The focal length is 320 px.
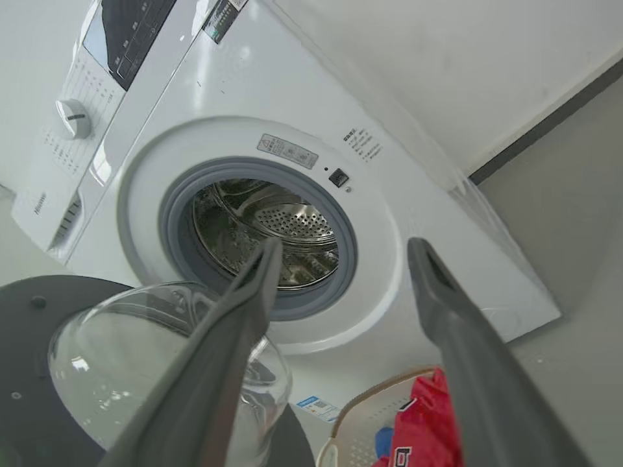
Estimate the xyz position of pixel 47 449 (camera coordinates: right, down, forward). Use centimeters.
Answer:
(-20.3, 16.6, 25.4)

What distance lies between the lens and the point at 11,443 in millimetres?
244

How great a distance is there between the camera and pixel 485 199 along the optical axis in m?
0.870

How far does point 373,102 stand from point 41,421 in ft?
1.651

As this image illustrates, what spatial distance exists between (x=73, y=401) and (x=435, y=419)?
0.471m

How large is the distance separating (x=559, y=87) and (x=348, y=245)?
0.809 meters

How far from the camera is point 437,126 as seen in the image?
93.6 centimetres

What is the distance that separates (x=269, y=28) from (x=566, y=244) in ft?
2.263

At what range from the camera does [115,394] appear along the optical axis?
30.2cm

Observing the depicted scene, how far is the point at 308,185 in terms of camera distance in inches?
18.86

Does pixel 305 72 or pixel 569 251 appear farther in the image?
pixel 569 251

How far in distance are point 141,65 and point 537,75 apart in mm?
946

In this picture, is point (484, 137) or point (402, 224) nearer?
point (402, 224)

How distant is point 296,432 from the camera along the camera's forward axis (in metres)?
0.492

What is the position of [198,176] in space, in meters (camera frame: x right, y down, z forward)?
(-0.170, -0.086, 0.500)

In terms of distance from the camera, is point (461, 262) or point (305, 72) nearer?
point (305, 72)

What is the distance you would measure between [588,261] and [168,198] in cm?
77.3

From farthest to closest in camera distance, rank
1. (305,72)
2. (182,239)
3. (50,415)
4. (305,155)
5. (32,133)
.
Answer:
(32,133) > (182,239) > (305,155) > (305,72) > (50,415)

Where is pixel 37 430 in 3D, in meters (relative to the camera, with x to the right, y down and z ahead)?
(-0.217, 0.156, 0.263)

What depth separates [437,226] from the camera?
18.05 inches

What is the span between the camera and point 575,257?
59.4 centimetres

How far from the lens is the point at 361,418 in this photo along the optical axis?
2.088ft

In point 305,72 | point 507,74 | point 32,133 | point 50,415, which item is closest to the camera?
point 50,415
